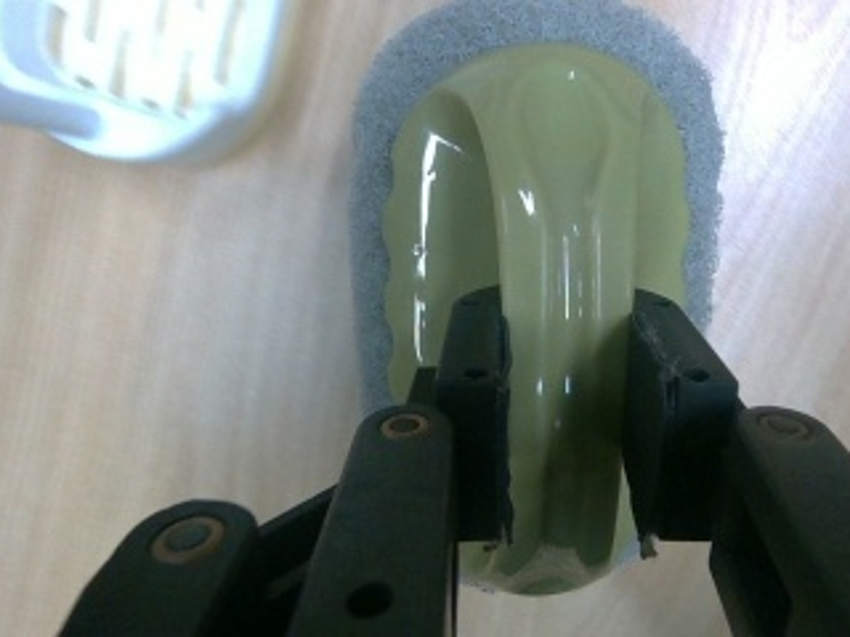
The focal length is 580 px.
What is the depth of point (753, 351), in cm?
17.0
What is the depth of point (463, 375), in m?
0.078
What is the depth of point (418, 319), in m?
0.126
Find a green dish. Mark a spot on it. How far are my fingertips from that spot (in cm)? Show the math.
Where the fingertips would meet: at (556, 357), depth ≈ 11.4 cm
Green dish: at (537, 208), depth ≈ 9.4 cm
Forward = object depth - fingertip depth = 9.4 - 11.4 = -2.0 cm
Right of the fingertips ≈ -0.5 cm
Down from the fingertips ≈ -2.6 cm
Total distance = √(forward² + right² + down²) = √((-2.0)² + (-0.5)² + (-2.6)²) = 3.3 cm
